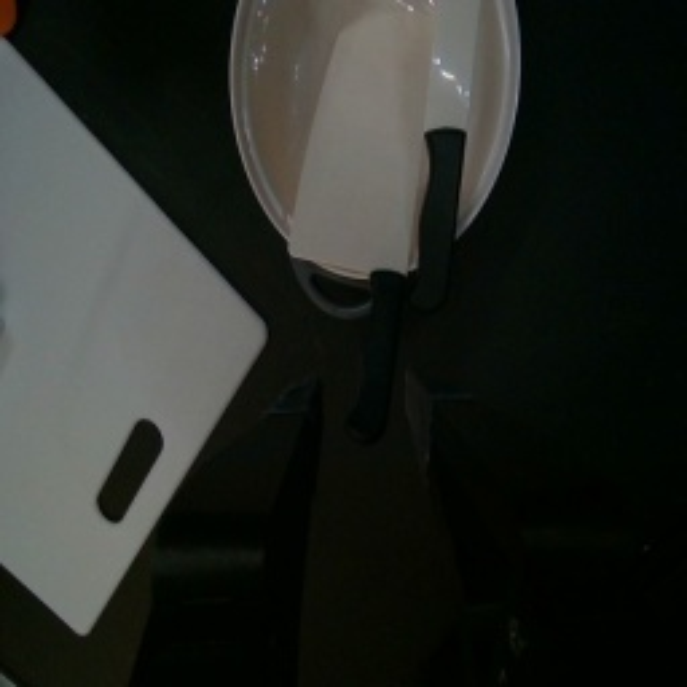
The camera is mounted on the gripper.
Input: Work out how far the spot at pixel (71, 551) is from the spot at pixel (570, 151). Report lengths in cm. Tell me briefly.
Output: Looks like 39.8 centimetres.
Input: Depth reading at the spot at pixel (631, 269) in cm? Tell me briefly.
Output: Around 22.2 centimetres.
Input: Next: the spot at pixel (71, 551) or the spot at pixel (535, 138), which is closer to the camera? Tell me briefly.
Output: the spot at pixel (535, 138)
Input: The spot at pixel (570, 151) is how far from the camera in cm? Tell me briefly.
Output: Estimated at 21.4 centimetres.
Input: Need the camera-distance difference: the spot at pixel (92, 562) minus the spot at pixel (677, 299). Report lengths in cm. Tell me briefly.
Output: 10.5 centimetres.
